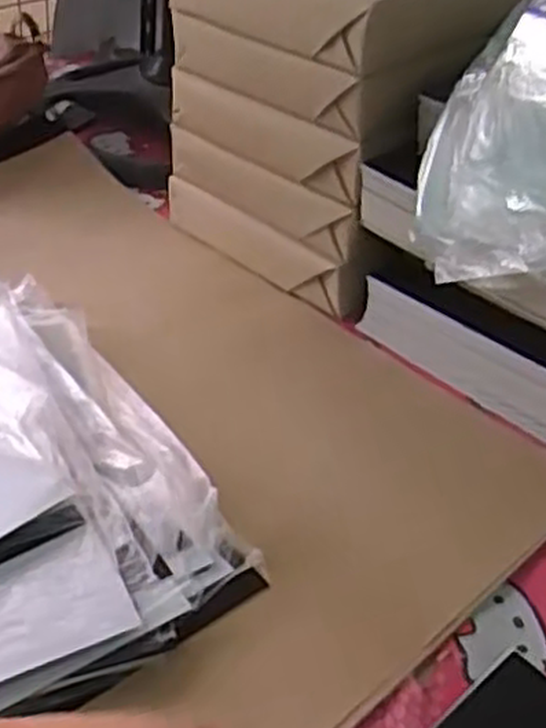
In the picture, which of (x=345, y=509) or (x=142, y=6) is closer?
(x=345, y=509)

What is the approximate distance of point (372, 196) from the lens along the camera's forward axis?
2.621 ft

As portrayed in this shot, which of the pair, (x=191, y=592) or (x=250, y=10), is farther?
(x=250, y=10)

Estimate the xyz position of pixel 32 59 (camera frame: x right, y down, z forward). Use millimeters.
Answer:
(-306, -386, 1074)

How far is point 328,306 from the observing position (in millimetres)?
893

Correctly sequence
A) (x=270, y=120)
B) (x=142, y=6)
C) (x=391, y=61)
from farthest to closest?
(x=142, y=6) → (x=270, y=120) → (x=391, y=61)

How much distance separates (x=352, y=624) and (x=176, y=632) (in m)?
0.119

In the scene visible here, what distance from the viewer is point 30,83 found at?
3.549ft

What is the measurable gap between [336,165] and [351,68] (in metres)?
0.098

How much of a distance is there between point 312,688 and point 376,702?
39 mm

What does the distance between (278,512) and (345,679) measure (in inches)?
8.61

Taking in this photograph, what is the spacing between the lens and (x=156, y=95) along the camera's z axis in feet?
3.836

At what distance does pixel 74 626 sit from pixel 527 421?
1.428 feet

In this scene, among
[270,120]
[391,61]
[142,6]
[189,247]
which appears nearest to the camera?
[391,61]

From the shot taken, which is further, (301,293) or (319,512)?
(301,293)

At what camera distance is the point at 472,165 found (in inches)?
26.26

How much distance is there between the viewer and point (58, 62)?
4.551 feet

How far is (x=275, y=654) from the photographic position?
1.893 ft

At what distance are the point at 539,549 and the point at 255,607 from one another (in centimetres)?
21.8

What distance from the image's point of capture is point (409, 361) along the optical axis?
33.44 inches

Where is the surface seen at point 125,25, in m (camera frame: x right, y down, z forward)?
(-0.249, -0.573, 1.438)

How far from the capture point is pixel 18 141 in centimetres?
112.0

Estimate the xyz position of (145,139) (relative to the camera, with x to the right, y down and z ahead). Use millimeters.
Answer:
(-172, -301, 1151)
